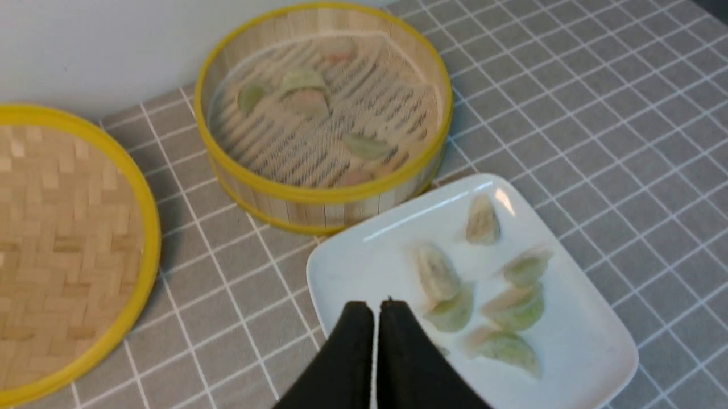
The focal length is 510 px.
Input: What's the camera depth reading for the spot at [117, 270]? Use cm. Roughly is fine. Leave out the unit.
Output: 46
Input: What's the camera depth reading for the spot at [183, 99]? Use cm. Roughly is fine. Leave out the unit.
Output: 60
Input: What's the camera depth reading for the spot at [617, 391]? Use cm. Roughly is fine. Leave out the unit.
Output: 42
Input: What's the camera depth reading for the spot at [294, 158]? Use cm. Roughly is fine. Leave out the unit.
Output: 52
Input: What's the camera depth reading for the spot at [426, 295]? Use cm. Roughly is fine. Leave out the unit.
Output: 47
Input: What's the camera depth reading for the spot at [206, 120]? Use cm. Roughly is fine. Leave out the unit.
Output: 50
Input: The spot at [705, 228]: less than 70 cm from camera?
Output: Yep
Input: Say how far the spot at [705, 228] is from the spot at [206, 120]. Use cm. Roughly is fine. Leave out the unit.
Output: 52
